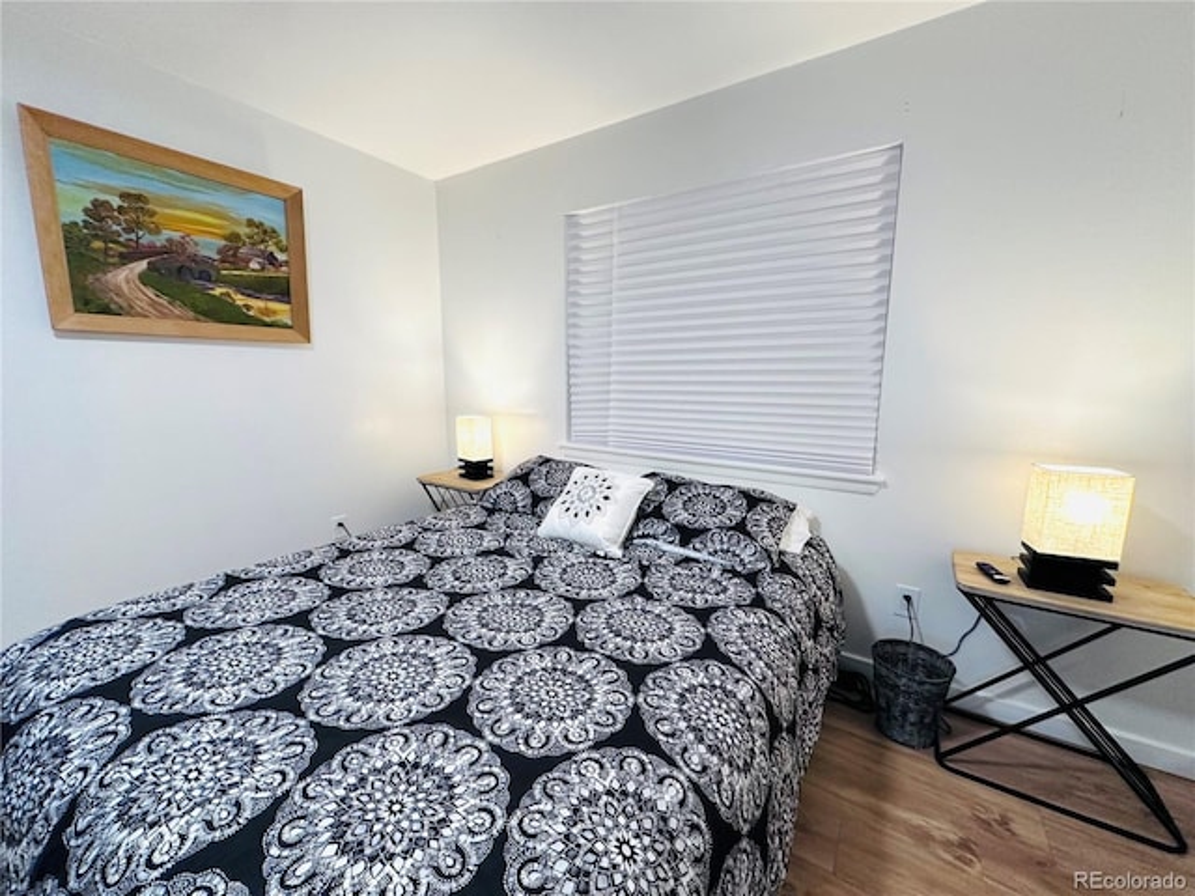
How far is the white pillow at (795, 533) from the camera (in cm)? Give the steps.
Edge pixels: (807, 509), (785, 553)
True size ~ 19.8 cm
Size in the image = sqrt((807 - 785)**2 + (553 - 509)**2) = 49 px
Focal length ~ 490 px
Depth = focal length * true size / size in the image = 490 * 19.8 / 49 = 198.0 cm
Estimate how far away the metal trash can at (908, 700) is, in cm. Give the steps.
Edge pixels: (913, 641), (913, 749)
True size ~ 38.7 cm
Size in the image = 749 - 641 = 108 px
Depth = focal length * true size / size in the image = 490 * 38.7 / 108 = 175.6 cm
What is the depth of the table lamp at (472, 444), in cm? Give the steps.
Edge pixels: (472, 415), (476, 481)
True size ~ 40.2 cm
Size in the image = sqrt((476 - 472)**2 + (481 - 415)**2) = 66 px
Depth = focal length * true size / size in the image = 490 * 40.2 / 66 = 298.5 cm
